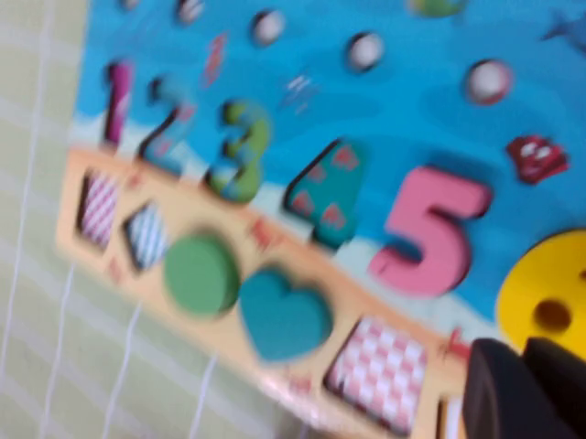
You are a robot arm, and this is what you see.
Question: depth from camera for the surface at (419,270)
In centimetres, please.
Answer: 16.8 centimetres or so.

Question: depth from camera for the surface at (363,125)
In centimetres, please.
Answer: 18.0 centimetres or so.

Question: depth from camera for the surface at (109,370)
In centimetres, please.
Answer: 27.3 centimetres or so.

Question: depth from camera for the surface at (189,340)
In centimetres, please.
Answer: 24.0 centimetres or so.

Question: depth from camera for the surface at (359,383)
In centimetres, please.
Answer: 19.5 centimetres or so.

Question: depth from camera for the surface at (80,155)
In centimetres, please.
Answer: 26.5 centimetres or so.

